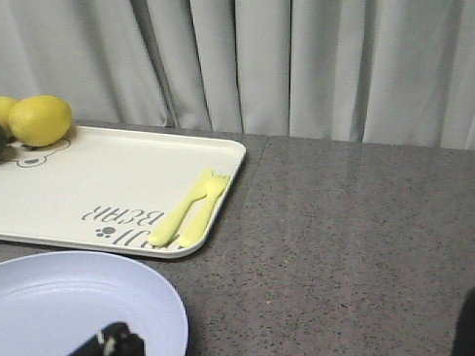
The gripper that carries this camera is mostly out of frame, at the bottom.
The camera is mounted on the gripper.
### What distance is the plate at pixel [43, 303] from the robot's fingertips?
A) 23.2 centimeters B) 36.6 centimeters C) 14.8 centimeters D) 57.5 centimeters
B

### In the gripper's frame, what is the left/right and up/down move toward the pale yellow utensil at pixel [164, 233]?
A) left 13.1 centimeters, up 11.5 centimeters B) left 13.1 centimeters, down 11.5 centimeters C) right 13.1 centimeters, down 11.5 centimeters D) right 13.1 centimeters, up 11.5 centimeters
B

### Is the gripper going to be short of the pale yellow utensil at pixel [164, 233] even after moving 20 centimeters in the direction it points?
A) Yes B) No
A

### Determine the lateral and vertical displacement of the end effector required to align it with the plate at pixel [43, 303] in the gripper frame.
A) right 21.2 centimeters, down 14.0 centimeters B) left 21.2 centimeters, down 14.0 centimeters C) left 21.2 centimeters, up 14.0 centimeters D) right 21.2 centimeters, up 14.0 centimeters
B

